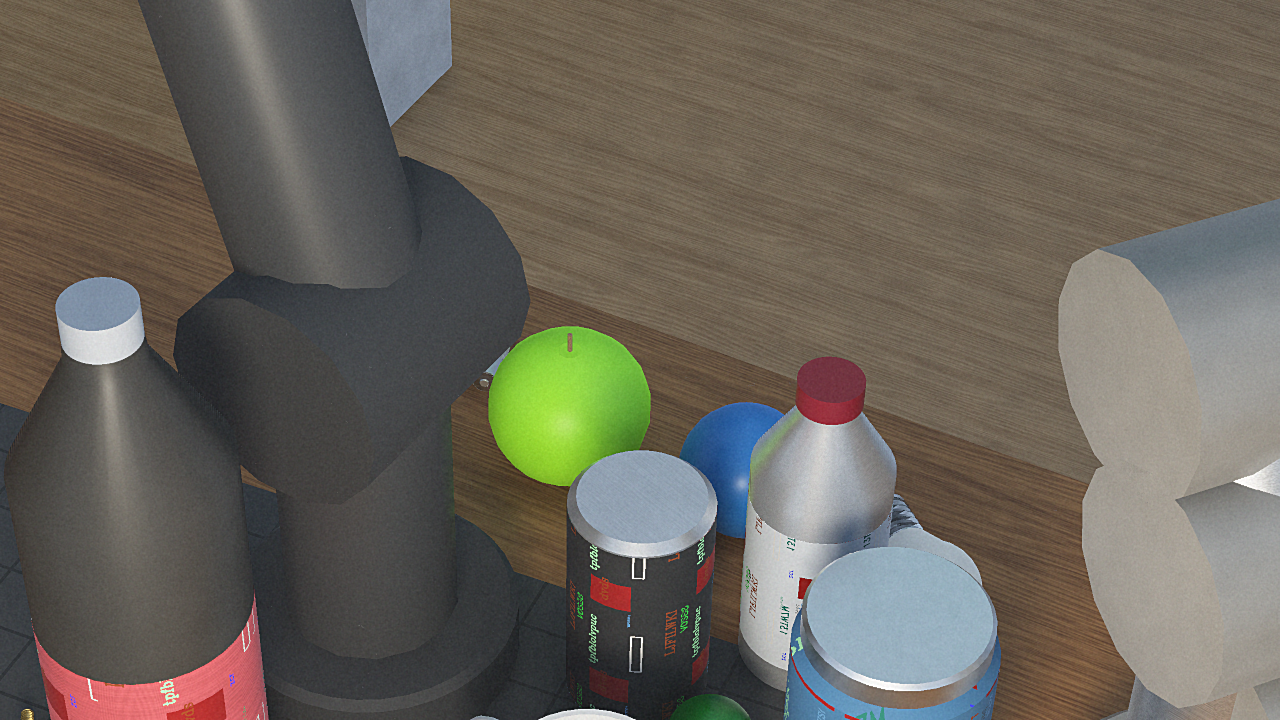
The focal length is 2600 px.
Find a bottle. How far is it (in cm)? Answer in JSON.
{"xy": [133, 529], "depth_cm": 95.4}
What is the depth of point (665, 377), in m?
1.38
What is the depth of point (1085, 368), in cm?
100.0
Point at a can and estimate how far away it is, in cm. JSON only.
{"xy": [639, 584], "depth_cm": 112.6}
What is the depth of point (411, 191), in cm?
108.7
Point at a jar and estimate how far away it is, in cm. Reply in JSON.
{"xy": [893, 641], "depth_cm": 106.7}
